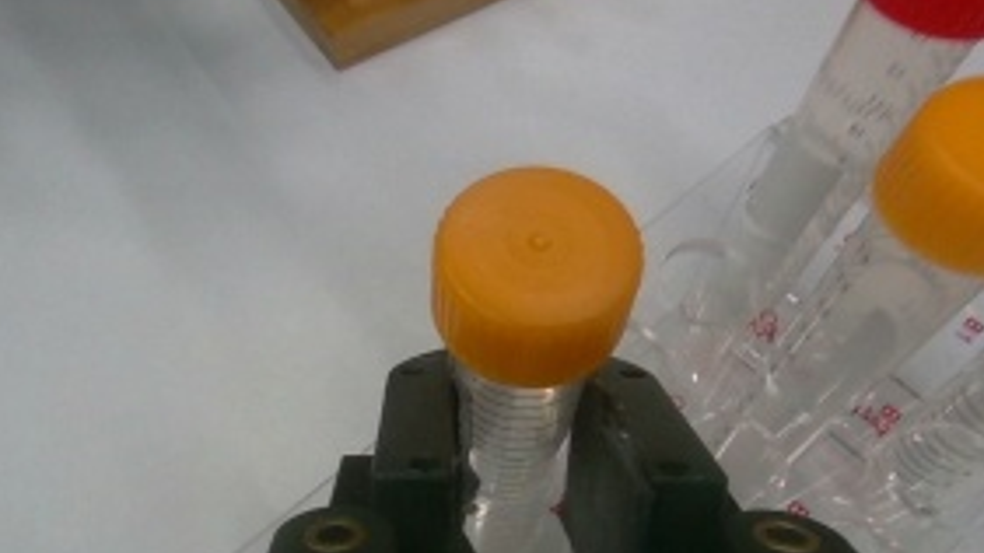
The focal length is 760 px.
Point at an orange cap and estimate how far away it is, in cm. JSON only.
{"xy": [537, 264], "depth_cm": 5.9}
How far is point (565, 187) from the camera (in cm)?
6.2
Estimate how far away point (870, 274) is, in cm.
9.6
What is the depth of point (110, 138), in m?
0.24
